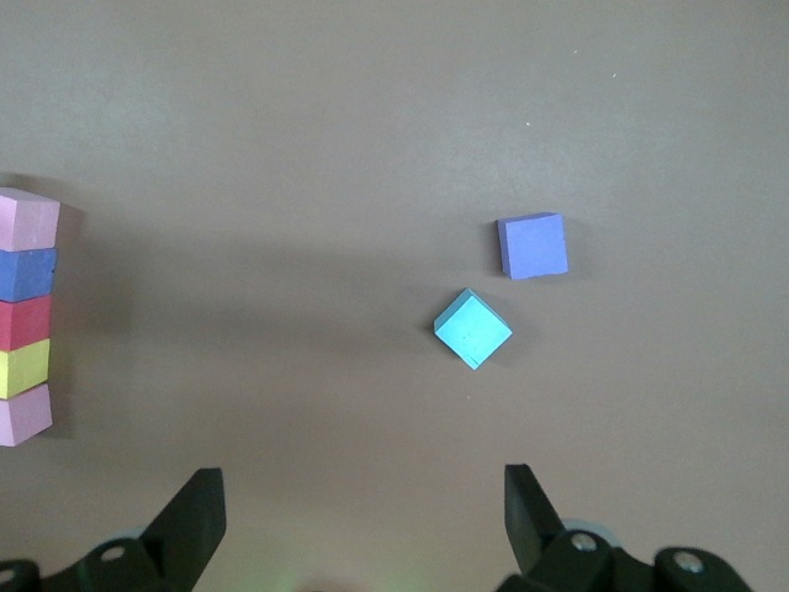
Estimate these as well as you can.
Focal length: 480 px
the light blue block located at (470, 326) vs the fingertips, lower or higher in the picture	higher
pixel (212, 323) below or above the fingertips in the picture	above
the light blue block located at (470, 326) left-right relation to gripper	right
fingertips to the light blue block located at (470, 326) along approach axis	35.3 cm
